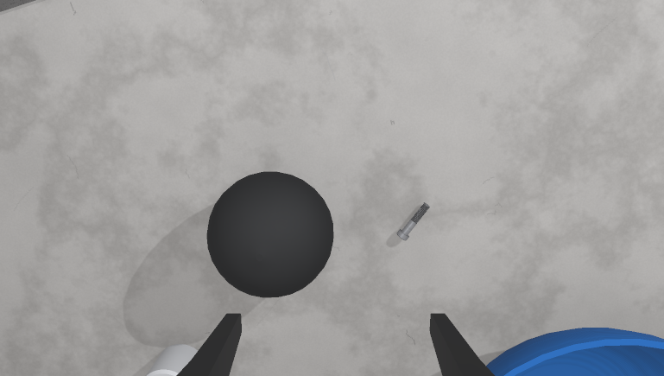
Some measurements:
camera to the ball at [270, 234] longer than camera to the cylinder at [168, 366]?
Answer: no
What's the camera depth reading for point [95, 115]? (in millimeters)
Answer: ~229 millimetres
Kindly provide the distance between the ball at [270, 234] and point [636, 148]. (in millimeters)
Answer: ~182 millimetres
From the camera's point of view, is the bolt at [413, 222] more than 120 millimetres away?
Answer: yes
How much distance lies between the bolt at [413, 222] and the cylinder at [168, 366], point to point? (in millimeters)
Answer: ~144 millimetres
Please tell me the depth of point [636, 148] as seen from the camera. (in millimeters)
Answer: ~223 millimetres
How far is point [395, 159] to point [157, 11]? (in millimeters)
Answer: ~133 millimetres
How long would a straight line from point [102, 368] to point [460, 212] be? (in millimeters)
Answer: ~217 millimetres
